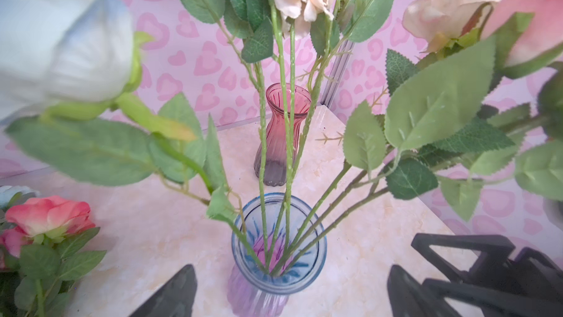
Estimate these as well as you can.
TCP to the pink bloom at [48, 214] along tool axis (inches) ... 7.0
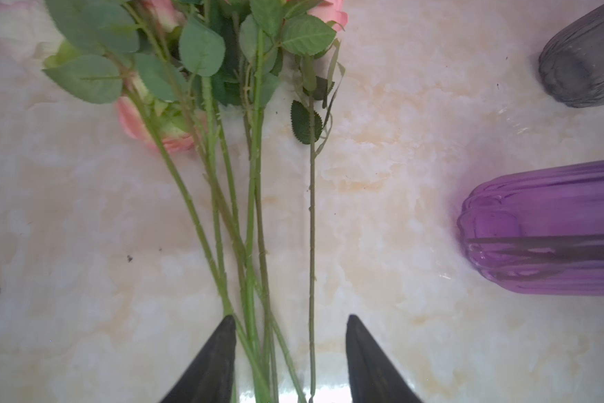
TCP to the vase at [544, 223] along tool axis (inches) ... 3.3
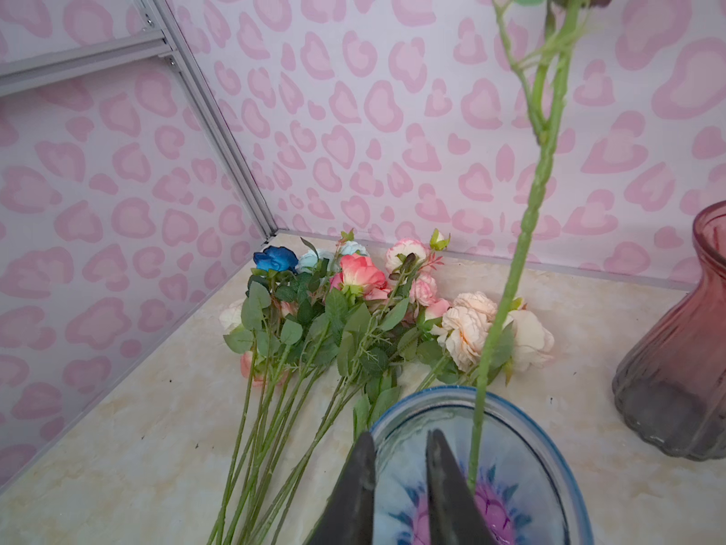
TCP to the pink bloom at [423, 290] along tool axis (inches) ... 12.1
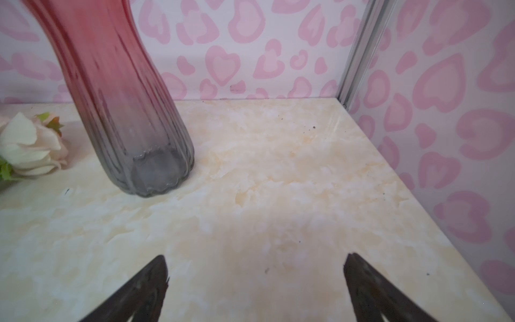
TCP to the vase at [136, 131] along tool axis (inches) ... 4.2
